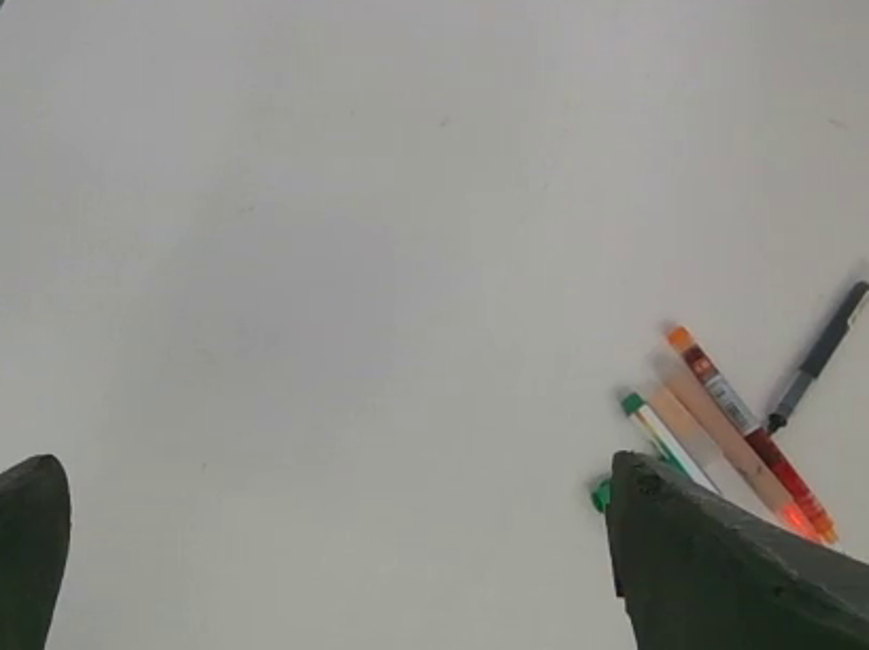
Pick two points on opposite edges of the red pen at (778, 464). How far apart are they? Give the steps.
Physical size ≈ 11.6 cm
Edge pixels: (673, 329), (836, 538)
Apparent size = √((836 − 673)² + (538 − 329)²) = 265 px
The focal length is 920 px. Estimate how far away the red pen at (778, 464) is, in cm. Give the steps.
Depth = focal length × physical size ÷ apparent size = 920 × 11.6 ÷ 265 = 40.3 cm
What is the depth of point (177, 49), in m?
0.474
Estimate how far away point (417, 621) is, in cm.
37.2
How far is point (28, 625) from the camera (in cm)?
12.8
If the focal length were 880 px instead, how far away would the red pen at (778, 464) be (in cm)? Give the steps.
Depth = focal length × physical size ÷ apparent size = 880 × 11.6 ÷ 265 = 38.5 cm
